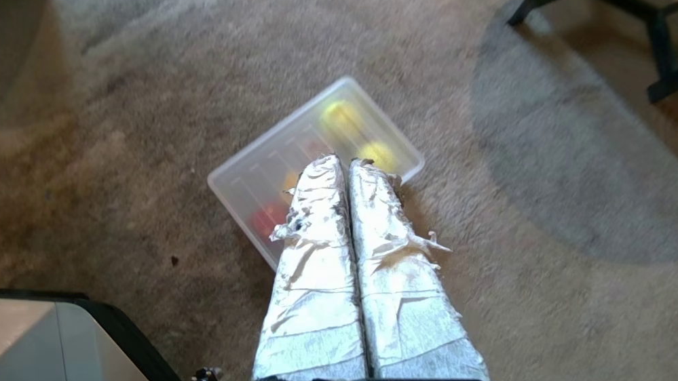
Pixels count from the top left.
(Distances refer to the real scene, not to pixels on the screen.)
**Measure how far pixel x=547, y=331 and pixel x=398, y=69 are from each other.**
0.489m.

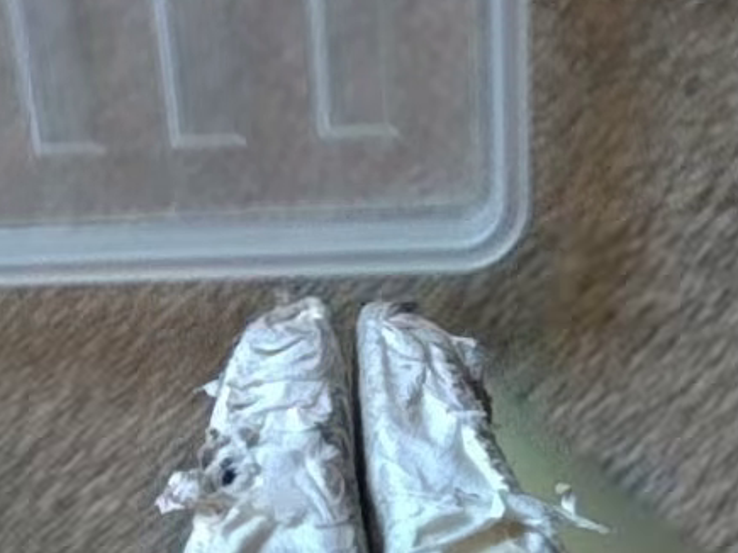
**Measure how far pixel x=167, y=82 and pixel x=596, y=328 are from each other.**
0.113m.

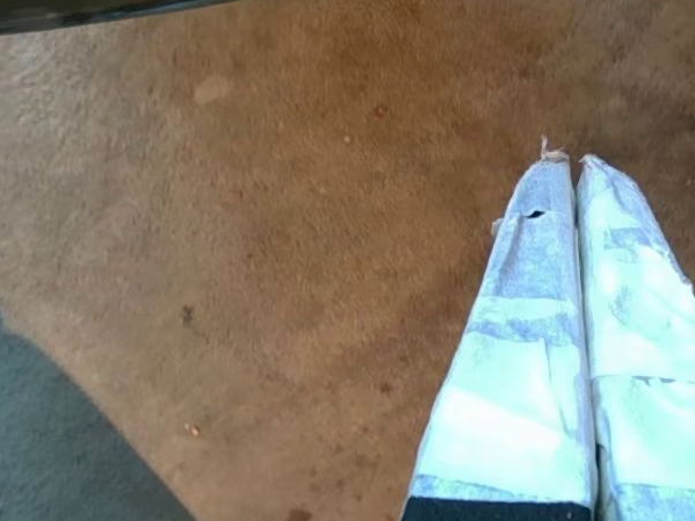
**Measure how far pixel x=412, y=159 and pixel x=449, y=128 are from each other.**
0.036m.

